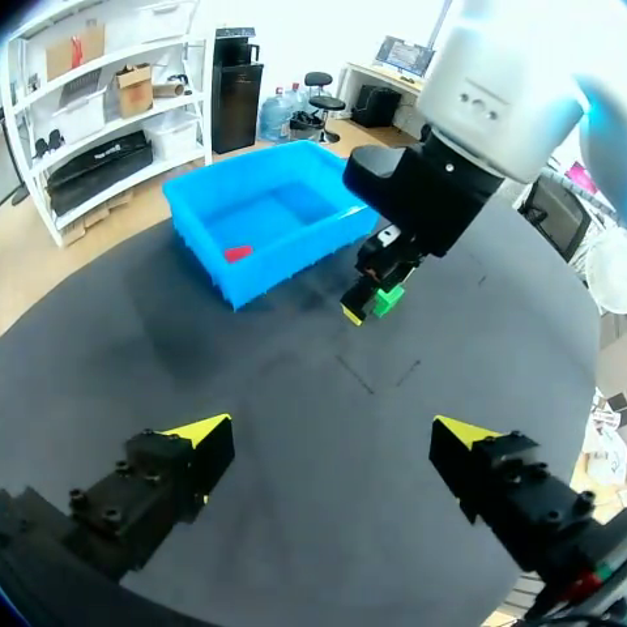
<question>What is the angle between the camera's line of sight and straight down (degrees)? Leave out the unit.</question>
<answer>32</answer>
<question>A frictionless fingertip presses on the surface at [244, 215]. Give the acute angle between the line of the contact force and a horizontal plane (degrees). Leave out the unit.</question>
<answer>87</answer>
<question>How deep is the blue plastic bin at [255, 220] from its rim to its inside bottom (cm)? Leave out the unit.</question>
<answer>6.9</answer>
